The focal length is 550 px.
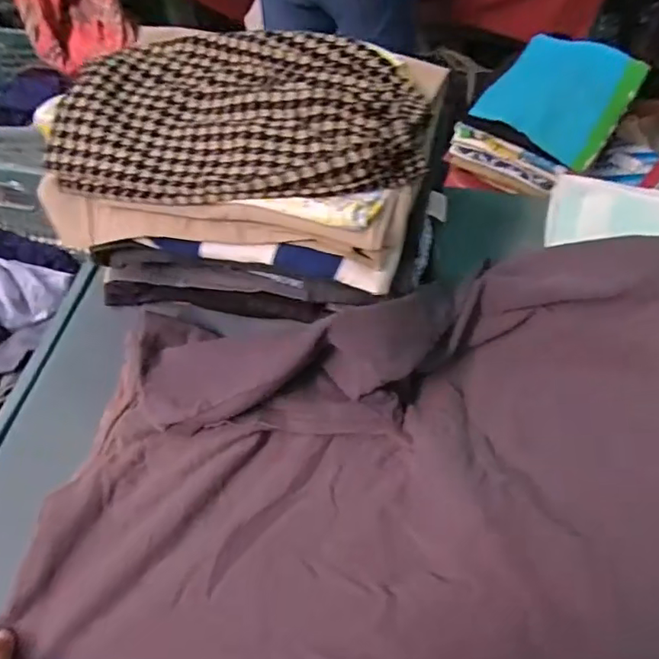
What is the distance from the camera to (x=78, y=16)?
1390mm

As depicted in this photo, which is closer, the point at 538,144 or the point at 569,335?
the point at 569,335

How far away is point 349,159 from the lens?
41.3 centimetres

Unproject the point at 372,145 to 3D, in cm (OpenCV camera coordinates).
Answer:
(3.3, -14.0, 41.9)

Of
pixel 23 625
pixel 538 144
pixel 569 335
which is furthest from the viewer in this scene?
pixel 538 144

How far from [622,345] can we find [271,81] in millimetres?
415

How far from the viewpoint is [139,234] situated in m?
0.461

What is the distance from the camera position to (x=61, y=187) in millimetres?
464

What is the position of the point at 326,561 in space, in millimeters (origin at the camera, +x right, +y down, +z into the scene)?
(-3, 196, 464)

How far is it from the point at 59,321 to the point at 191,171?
0.271 metres

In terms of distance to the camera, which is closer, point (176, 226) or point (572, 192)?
point (176, 226)

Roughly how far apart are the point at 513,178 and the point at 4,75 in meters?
1.410

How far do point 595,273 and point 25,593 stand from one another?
1.928 feet

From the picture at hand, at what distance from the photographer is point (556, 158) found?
3.256ft

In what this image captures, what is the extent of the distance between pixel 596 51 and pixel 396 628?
45.42 inches

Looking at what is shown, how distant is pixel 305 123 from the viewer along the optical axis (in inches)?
17.70

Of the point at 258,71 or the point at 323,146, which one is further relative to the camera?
the point at 258,71

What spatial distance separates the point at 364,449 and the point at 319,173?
0.819 feet

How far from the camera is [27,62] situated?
1588 millimetres

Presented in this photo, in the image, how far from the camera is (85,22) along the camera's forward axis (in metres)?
1.390

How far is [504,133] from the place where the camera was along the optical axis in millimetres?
1035

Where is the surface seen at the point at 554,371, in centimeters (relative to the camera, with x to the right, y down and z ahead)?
(22.3, 4.1, 54.7)

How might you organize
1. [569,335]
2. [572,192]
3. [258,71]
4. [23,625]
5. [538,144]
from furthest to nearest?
[538,144]
[572,192]
[569,335]
[258,71]
[23,625]
